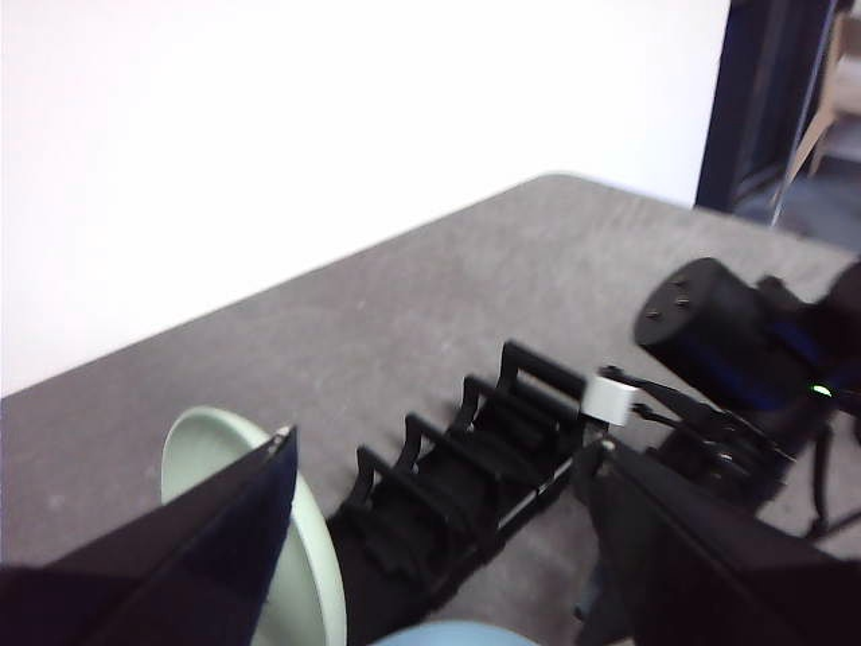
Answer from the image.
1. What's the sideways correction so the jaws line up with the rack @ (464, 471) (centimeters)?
right 1.9
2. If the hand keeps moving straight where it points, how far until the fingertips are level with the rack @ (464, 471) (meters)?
0.312
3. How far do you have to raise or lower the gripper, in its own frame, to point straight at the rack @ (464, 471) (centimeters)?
down 21.7
